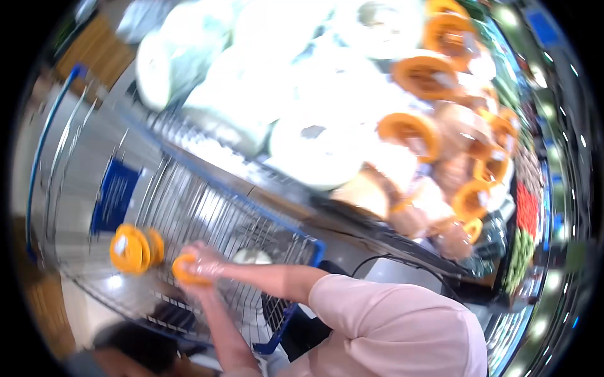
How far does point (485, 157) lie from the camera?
417 mm

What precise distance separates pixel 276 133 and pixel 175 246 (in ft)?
2.099

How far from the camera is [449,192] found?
1.451 ft

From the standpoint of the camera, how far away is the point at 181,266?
42.5 centimetres

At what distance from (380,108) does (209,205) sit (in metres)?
0.672

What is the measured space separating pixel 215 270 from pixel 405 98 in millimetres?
646

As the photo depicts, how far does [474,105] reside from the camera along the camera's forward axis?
1.141ft

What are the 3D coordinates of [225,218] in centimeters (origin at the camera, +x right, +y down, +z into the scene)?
(-30.5, 11.9, 73.3)

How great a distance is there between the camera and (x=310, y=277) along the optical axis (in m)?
0.338

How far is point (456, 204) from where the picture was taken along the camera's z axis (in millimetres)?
457

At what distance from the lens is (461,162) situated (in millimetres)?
391

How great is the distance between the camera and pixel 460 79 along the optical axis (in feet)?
0.979

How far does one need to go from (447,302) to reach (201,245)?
1.883 ft

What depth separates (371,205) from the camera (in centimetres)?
36.1

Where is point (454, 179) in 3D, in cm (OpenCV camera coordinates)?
(42.6, -2.9, 42.4)

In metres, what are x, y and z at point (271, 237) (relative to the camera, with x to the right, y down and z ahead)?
(-0.123, 0.194, 0.752)
